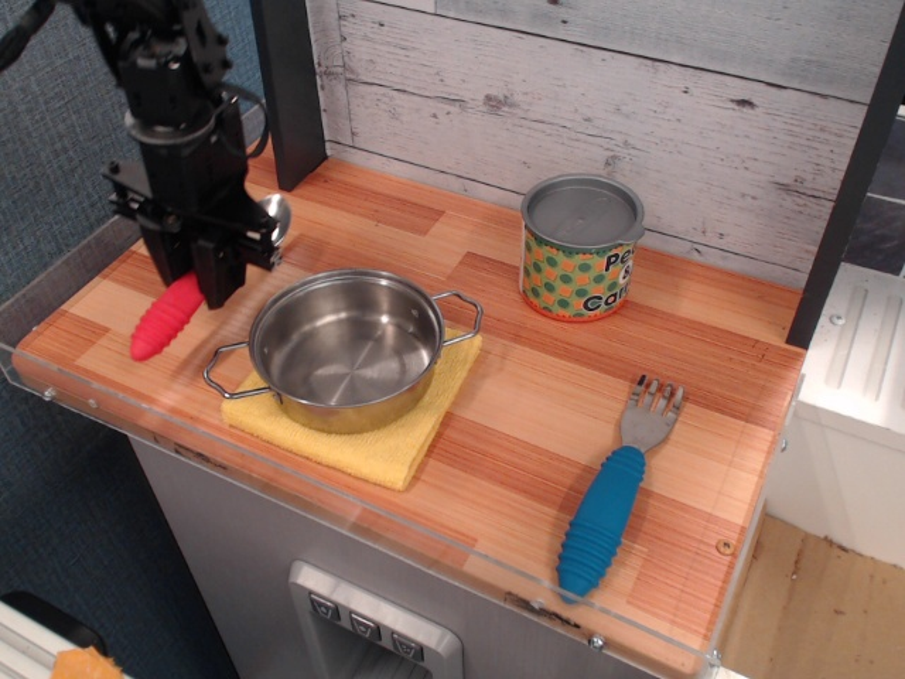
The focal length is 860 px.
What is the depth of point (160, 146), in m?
0.39
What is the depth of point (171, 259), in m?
0.47
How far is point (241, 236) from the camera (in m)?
0.44
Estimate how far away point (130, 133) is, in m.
0.40
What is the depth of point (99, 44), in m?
0.37
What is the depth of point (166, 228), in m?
0.45
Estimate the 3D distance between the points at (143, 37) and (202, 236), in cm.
10.1
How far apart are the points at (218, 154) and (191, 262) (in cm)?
8.1
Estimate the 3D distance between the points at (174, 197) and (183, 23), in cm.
9.4
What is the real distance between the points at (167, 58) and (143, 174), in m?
0.09
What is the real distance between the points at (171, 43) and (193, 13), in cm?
3.0
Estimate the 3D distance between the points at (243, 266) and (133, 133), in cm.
10.0
